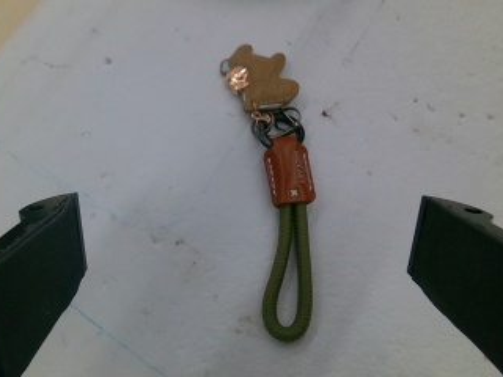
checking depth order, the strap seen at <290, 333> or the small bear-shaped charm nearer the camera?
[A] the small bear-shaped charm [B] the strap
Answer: B
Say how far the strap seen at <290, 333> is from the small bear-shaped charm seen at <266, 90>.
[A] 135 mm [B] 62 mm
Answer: A
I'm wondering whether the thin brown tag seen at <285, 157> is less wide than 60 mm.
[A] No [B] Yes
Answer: B
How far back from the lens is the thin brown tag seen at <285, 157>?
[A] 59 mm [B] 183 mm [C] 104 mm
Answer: B
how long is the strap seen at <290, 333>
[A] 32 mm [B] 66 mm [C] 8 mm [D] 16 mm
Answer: B
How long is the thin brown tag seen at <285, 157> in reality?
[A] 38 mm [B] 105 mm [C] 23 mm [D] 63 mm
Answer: A
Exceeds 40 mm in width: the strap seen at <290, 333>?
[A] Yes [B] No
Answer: B
